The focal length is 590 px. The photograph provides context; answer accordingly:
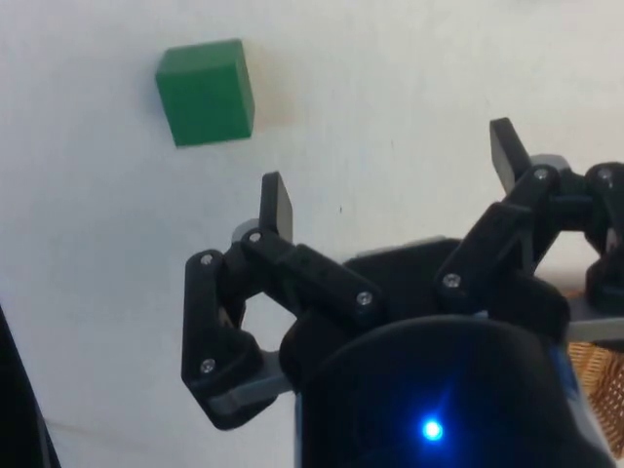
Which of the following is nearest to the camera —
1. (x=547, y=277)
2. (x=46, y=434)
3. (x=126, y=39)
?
(x=126, y=39)

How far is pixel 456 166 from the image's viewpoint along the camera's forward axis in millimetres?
457

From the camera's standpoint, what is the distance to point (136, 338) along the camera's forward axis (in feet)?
1.814

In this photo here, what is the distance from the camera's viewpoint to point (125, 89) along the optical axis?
41.6 centimetres

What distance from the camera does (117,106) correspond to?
423 millimetres

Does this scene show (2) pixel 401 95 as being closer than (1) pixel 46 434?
Yes

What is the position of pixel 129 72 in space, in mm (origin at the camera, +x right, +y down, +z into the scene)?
(-127, -118, 410)

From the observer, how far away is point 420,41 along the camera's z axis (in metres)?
0.401

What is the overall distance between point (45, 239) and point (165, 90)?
7.82 inches

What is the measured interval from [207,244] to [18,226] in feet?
0.491

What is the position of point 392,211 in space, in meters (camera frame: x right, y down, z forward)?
(0.063, -0.027, 0.479)

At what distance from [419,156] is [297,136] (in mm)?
94

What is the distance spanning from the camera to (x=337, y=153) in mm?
448

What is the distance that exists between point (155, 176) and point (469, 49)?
246 millimetres

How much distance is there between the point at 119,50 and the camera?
40.1 cm

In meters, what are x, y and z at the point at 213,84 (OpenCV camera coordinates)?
(-0.062, -0.098, 0.363)

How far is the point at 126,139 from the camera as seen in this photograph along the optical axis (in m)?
0.438

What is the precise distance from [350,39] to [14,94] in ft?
0.775

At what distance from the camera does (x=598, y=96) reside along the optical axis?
0.427 m

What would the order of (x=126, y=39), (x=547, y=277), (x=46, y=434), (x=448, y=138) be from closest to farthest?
(x=126, y=39), (x=448, y=138), (x=547, y=277), (x=46, y=434)

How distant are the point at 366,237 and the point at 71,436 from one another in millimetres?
391

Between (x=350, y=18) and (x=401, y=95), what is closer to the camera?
(x=350, y=18)
